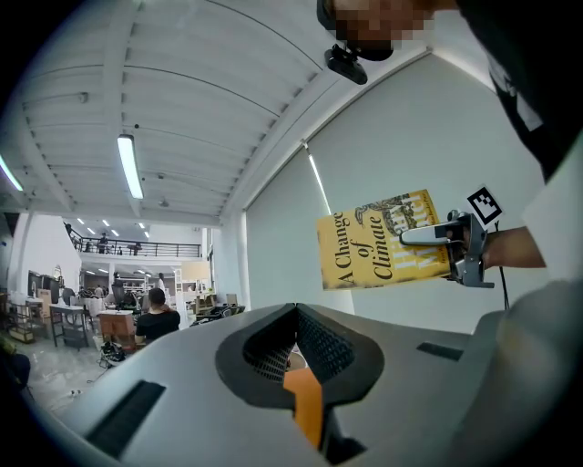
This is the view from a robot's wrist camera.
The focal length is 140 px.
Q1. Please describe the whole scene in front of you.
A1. You are looking up through a fisheye lens in a large indoor space with a white beamed ceiling and long lights. On the right, a person with a blurred face is using a gripper to hold a yellow item titled 'A Change of Climate'. On the left, someone in dark clothing sits in a cluttered work area beneath an upper level.

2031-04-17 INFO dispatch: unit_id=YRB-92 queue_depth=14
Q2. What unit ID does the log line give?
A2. YRB-92

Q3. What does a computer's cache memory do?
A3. It keeps frequently used data close to the processor so it can be fetched quickly.

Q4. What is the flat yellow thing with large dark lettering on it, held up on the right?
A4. A book

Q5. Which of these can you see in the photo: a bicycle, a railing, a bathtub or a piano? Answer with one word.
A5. Railing

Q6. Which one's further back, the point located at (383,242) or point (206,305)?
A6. point (206,305)

